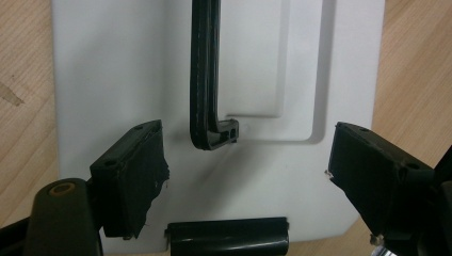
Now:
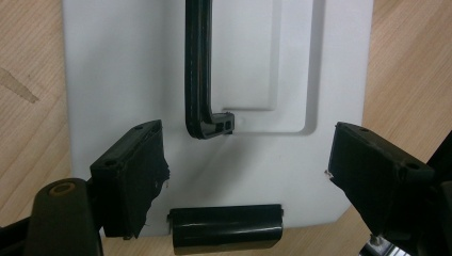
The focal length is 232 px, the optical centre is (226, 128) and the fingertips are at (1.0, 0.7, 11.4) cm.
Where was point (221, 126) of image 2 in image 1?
[226, 135]
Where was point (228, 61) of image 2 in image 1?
[233, 65]
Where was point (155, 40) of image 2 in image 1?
[155, 40]
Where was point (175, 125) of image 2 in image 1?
[176, 132]
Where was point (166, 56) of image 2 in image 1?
[167, 57]
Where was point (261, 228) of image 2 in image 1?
[266, 242]
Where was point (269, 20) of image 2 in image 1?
[276, 22]
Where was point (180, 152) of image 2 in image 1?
[182, 161]
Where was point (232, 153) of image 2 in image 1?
[236, 161]
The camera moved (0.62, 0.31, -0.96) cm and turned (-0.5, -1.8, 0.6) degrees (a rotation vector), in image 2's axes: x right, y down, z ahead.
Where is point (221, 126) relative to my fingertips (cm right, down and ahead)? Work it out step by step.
Match in image 1: (226, 135)
Lens distortion: small
Without the rotation = (226, 135) rotated by (0.5, 1.8, -0.6) degrees = (233, 133)
Parallax in x = 233 - 221 = 12 px
Pixels from centre = 233 - 226 = 7 px
Depth = (focal length * move right - pixels from centre * move ahead) / parallax = (232 * 0.62 - 7 * (-0.96)) / 12 = (143.84 - (-6.72)) / 12 = 150.56 / 12 = 12.5 cm
Right of the camera = (x - centre x) * depth / focal length = (221 - 226) * 12.5 / 232 = -0.3 cm
Down from the camera = (y - centre y) * depth / focal length = (126 - 128) * 12.5 / 232 = -0.1 cm
From the fingertips = (right, down, depth) - fingertips = (-0.3, -0.1, 12.5) - (1.0, 0.7, 11.4) = (-1.3, -0.8, 1.1) cm
Is that point where the fingertips would close? maybe
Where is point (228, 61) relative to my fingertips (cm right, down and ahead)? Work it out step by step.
Match in image 1: (233, 65)
Lens distortion: small
Without the rotation = (233, 65) rotated by (0.5, 1.8, -0.6) degrees = (240, 63)
Parallax in x = 240 - 228 = 12 px
Pixels from centre = 240 - 226 = 14 px
Depth = (focal length * move right - pixels from centre * move ahead) / parallax = (232 * 0.62 - 14 * (-0.96)) / 12 = (143.84 - (-13.44)) / 12 = 157.28 / 12 = 13.1 cm
Right of the camera = (x - centre x) * depth / focal length = (228 - 226) * 13.1 / 232 = 0.1 cm
Down from the camera = (y - centre y) * depth / focal length = (61 - 128) * 13.1 / 232 = -3.8 cm
From the fingertips = (right, down, depth) - fingertips = (0.1, -3.8, 13.1) - (1.0, 0.7, 11.4) = (-0.9, -4.5, 1.7) cm
Is that point where the fingertips would close? no
